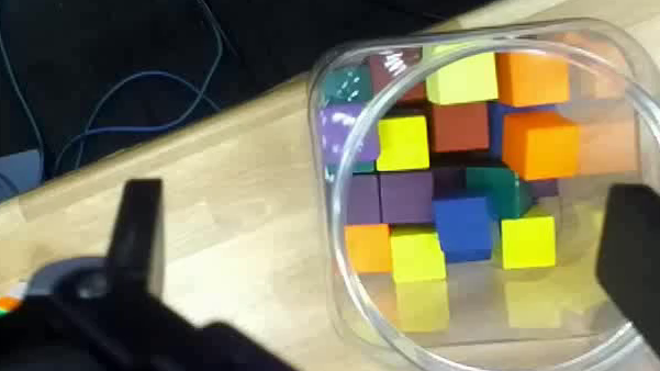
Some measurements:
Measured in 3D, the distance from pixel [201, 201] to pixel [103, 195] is 0.057 metres.
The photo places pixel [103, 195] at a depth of 0.458 metres.
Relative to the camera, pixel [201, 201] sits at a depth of 0.460 metres.
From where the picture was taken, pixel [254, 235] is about 0.464 metres away.
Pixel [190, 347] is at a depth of 0.095 metres.
